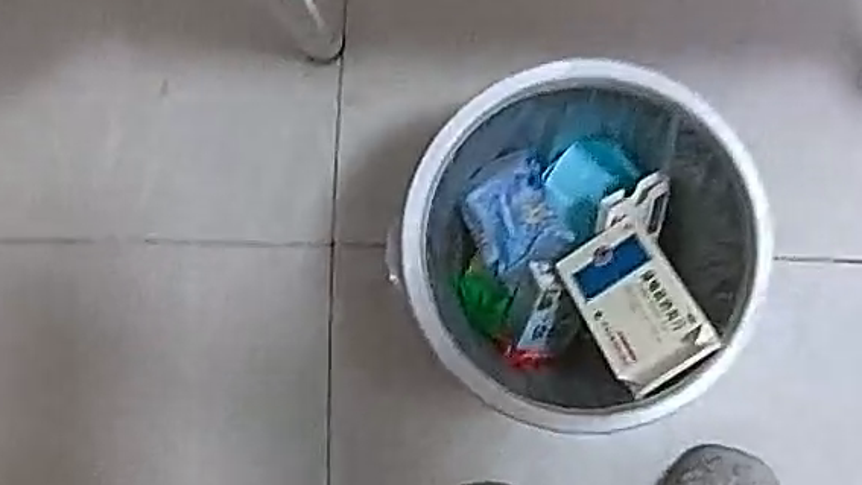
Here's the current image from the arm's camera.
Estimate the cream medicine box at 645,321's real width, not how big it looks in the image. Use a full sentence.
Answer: The span of the cream medicine box at 645,321 from edge to edge is 7.3 centimeters.
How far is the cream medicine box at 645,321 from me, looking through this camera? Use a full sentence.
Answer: From the lens, the cream medicine box at 645,321 is about 63.9 centimeters away.
